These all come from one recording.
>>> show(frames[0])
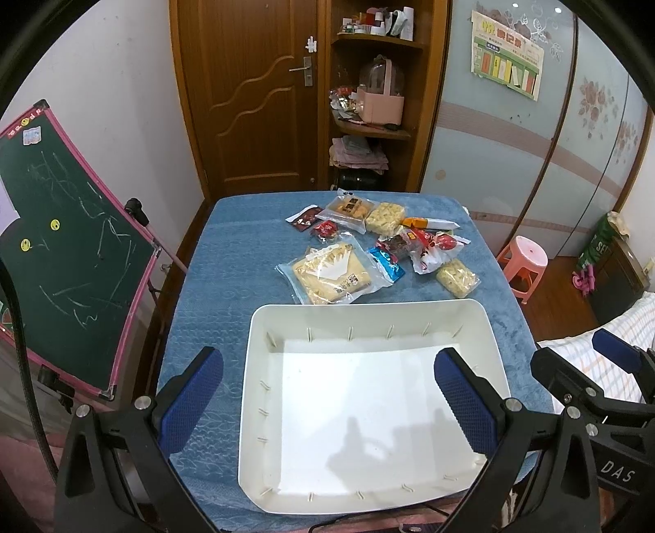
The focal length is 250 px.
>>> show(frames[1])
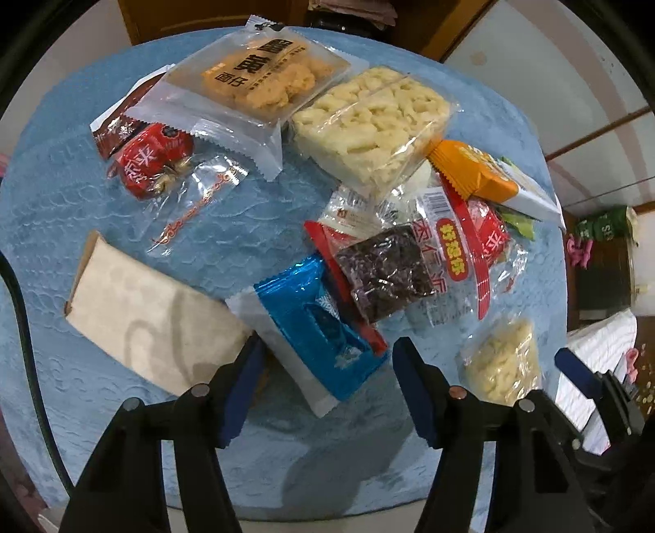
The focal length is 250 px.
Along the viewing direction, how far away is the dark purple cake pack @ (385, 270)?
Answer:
11.1 centimetres
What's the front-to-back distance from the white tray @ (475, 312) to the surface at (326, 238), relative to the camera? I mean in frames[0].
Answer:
17.7 centimetres
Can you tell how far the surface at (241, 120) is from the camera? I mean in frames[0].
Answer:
125.1 centimetres
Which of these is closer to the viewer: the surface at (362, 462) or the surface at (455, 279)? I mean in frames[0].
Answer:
the surface at (362, 462)
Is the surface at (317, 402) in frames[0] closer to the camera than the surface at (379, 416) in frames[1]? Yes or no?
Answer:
no
